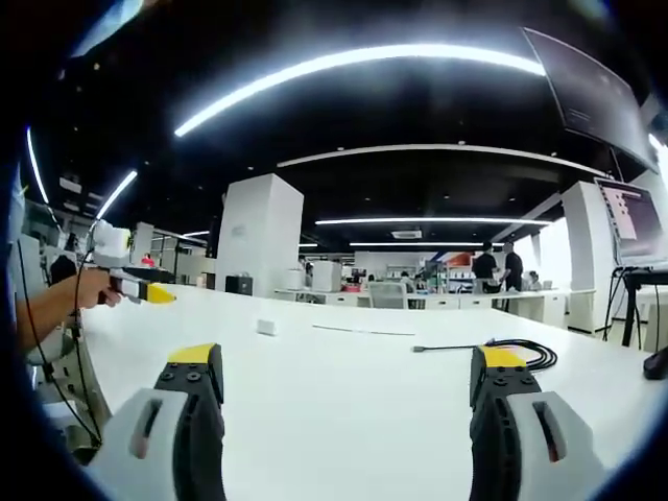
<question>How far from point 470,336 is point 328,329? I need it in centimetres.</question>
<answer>39</answer>
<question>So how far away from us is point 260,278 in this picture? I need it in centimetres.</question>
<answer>310</answer>
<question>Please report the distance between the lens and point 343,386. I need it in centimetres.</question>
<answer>24</answer>
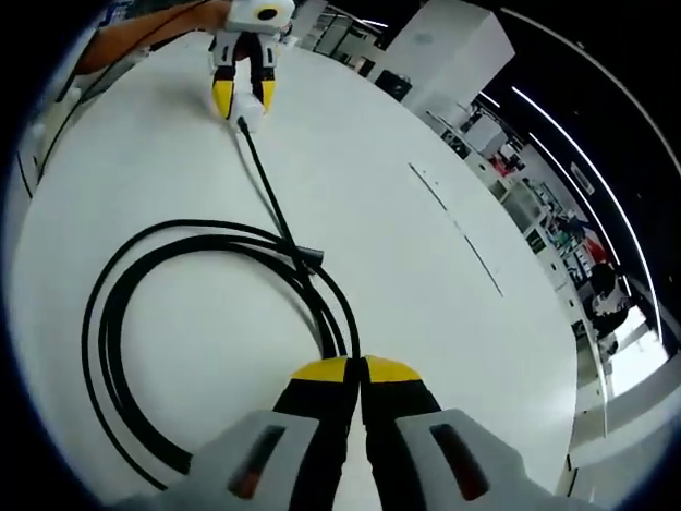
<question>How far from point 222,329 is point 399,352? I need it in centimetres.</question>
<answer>13</answer>
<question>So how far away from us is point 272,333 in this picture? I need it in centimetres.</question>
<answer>13</answer>
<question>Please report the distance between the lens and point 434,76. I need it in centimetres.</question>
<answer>202</answer>
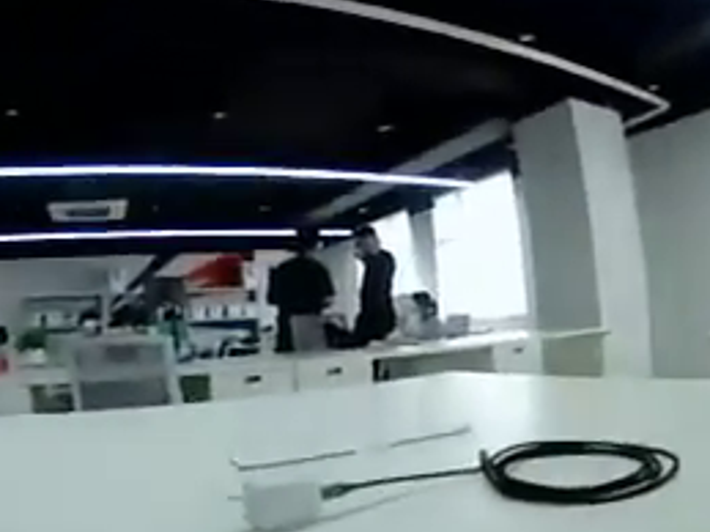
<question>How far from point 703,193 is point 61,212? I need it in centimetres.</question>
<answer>626</answer>
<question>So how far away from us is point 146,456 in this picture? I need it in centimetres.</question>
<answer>61</answer>
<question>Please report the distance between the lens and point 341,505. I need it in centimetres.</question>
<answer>42</answer>
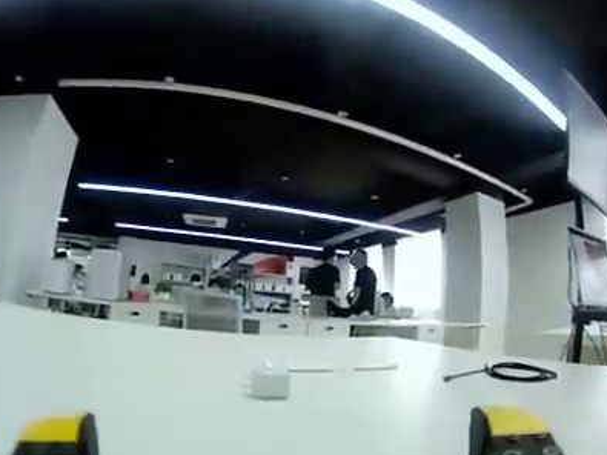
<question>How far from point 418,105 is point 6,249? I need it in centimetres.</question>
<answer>410</answer>
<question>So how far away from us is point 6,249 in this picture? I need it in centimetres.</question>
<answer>187</answer>
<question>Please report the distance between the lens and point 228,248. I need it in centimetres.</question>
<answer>597</answer>
